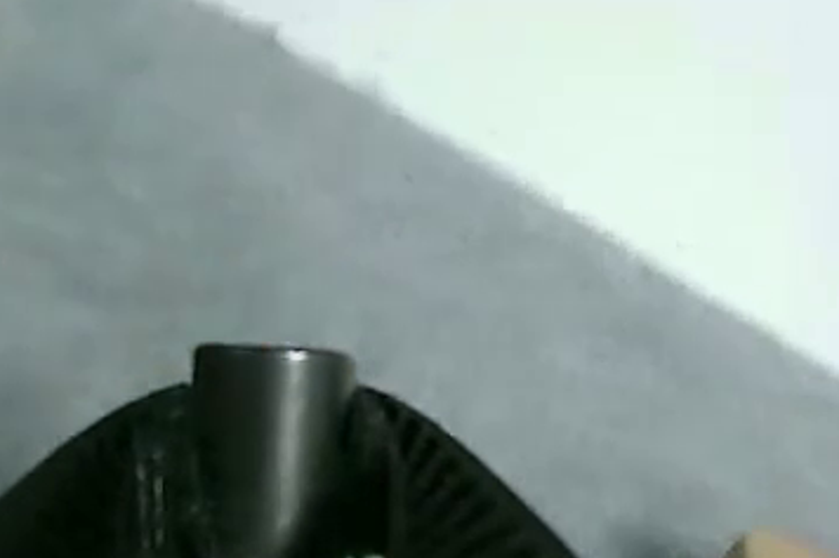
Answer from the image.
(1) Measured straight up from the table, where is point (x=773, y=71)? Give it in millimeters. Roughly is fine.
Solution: 99 millimetres
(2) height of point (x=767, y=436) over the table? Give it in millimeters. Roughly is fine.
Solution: 0 millimetres
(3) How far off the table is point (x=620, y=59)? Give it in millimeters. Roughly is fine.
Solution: 73 millimetres
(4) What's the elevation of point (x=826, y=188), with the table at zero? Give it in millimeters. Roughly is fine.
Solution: 67 millimetres
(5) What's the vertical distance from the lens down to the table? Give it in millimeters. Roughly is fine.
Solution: 203 millimetres
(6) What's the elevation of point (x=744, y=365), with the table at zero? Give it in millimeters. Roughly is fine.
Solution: 0 millimetres
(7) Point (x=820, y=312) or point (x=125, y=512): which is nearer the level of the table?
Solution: point (x=820, y=312)
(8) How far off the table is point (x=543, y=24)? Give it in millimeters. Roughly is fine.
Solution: 71 millimetres
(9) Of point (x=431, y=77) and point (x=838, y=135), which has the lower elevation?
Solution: point (x=431, y=77)
